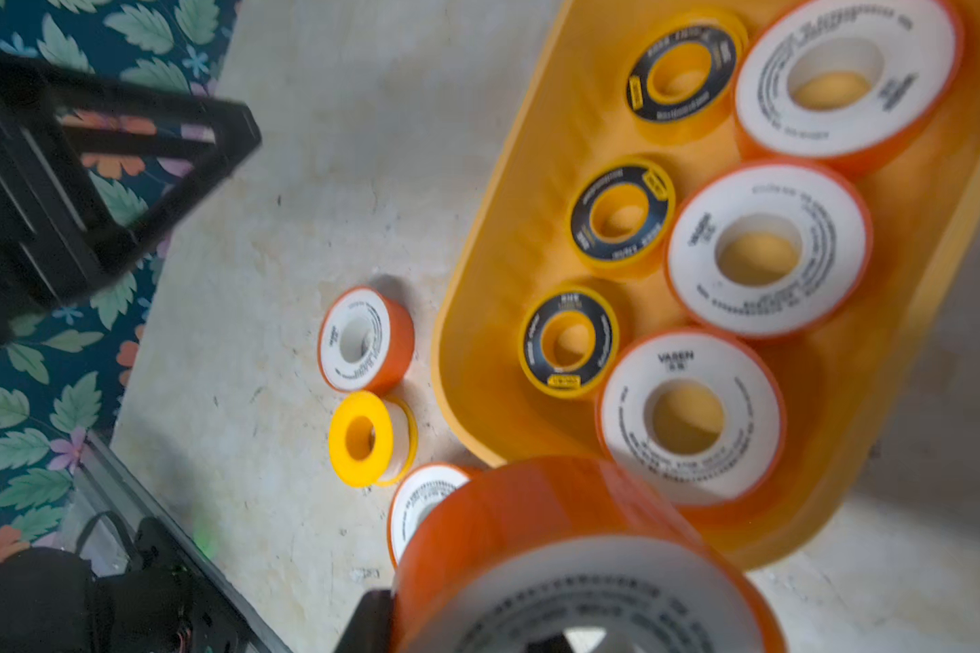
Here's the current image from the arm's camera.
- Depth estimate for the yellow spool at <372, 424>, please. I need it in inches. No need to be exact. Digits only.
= 12
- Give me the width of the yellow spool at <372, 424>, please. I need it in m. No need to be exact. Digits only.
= 0.06
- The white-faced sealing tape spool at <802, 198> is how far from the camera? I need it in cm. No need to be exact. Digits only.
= 17
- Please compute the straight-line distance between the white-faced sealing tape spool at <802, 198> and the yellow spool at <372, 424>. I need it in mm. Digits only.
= 240
